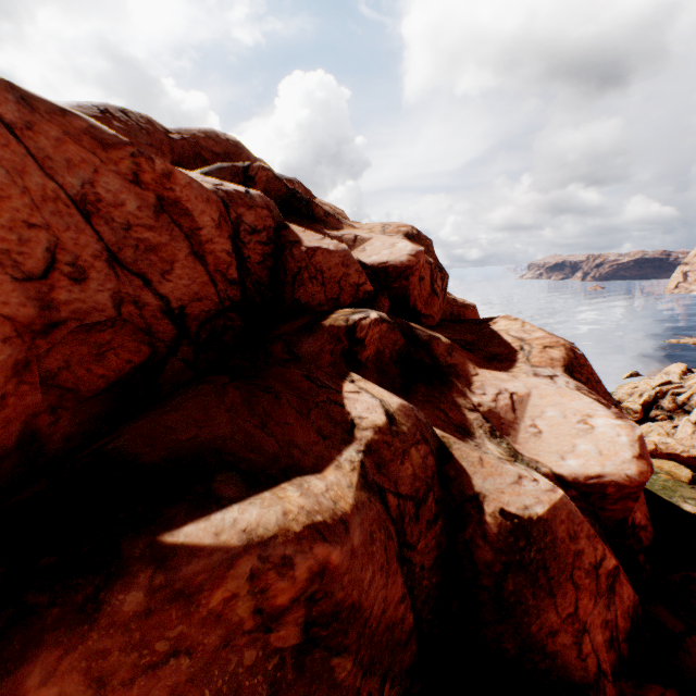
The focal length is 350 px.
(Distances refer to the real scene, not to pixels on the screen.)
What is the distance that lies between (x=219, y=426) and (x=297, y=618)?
5263 mm

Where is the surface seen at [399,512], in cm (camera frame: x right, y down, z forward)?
(150, 479, 1012)

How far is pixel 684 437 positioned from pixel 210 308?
43.5 meters

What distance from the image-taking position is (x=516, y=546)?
10.8 meters

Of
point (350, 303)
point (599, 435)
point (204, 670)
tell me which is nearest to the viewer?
point (204, 670)

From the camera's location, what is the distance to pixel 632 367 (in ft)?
196

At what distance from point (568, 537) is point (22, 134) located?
2160 centimetres

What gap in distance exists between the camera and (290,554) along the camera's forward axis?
637 centimetres

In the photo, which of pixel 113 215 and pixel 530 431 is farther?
pixel 530 431

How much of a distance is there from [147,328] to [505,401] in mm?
16396

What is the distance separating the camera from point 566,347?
69.7 ft

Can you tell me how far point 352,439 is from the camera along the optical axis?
35.0 ft

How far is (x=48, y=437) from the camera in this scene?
940 centimetres

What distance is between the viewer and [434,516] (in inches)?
441

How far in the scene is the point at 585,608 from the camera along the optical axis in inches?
435

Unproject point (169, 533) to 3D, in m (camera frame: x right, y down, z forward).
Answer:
(-2.89, 3.00, 5.63)

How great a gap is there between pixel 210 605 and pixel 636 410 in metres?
48.0

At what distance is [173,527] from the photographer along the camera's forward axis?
5.77 m

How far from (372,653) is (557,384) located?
1556 cm

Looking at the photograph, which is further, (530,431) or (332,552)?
(530,431)

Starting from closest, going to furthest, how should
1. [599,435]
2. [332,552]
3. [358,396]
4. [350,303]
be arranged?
[332,552] < [358,396] < [599,435] < [350,303]

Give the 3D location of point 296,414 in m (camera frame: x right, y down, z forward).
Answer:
(-1.65, 2.13, 11.10)

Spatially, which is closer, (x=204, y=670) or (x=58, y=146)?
(x=204, y=670)
